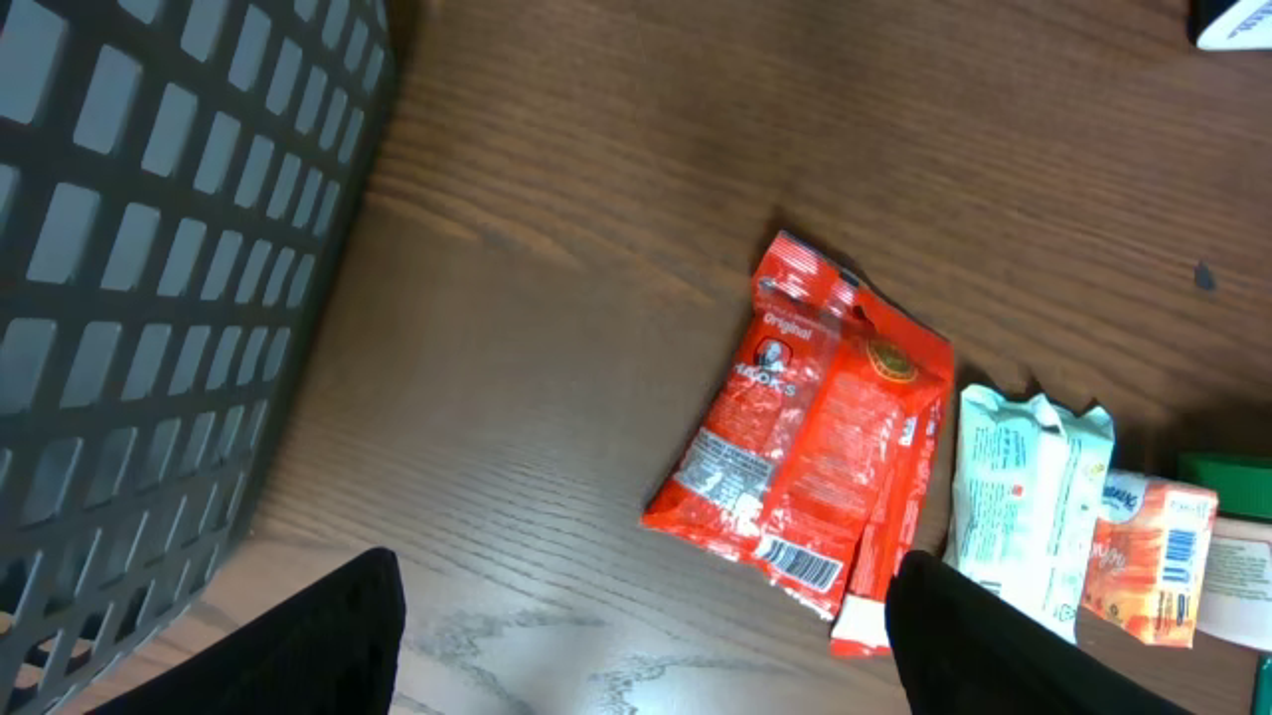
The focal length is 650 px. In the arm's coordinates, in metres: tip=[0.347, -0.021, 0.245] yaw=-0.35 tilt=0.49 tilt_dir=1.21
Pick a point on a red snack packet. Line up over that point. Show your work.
Red snack packet: at (805, 463)
Going straight down, the gripper lands at: (635, 435)
Error right in the image ≈ 0.083 m
Error up in the image ≈ -0.010 m
Image right, in the arm's axes = (cos(yaw), sin(yaw)) = (cos(-0.35), sin(-0.35)) = (0.939, -0.343)
Image up, in the arm's axes = (-sin(yaw), cos(yaw)) = (0.343, 0.939)
Move = error right · image right + error up · image up = 0.083 · (0.939, -0.343) + (-0.010) · (0.343, 0.939) = (0.075, -0.038) m
Goal = tip + move = (0.347, -0.021) + (0.075, -0.038) = (0.422, -0.059) m
Distance to move = √(0.075² + (-0.038)²) = 0.084 m
Lined up already (within 0.02 m)? 0.084 ≥ 0.02, so no
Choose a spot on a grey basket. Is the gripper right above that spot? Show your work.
Grey basket: at (191, 108)
Going straight down, the gripper lands at: (635, 435)
Error right in the image ≈ -0.133 m
Error up in the image ≈ 0.111 m
Image right, in the arm's axes = (cos(yaw), sin(yaw)) = (cos(-0.35), sin(-0.35)) = (0.939, -0.343)
Image up, in the arm's axes = (-sin(yaw), cos(yaw)) = (0.343, 0.939)
Move = error right · image right + error up · image up = -0.133 · (0.939, -0.343) + 0.111 · (0.343, 0.939) = (-0.087, 0.150) m
Goal = tip + move = (0.347, -0.021) + (-0.087, 0.150) = (0.260, 0.129) m
Distance to move = √((-0.087)² + 0.150²) = 0.173 m
Lined up (within 0.02 m)? 0.173 ≥ 0.02, so no
